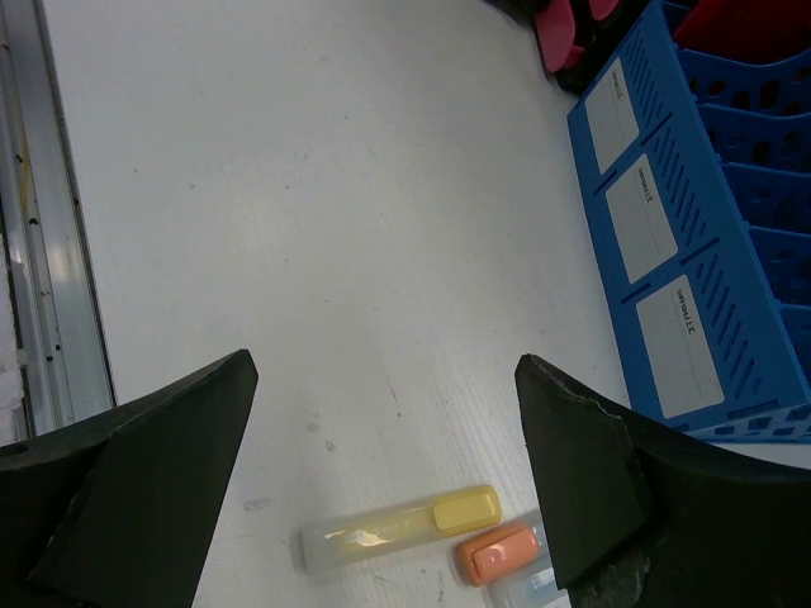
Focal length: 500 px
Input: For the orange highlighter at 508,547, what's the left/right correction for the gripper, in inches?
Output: 2.6 inches right
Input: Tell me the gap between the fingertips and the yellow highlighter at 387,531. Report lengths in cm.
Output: around 17.1 centimetres
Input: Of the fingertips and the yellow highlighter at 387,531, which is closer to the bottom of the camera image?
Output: the yellow highlighter at 387,531
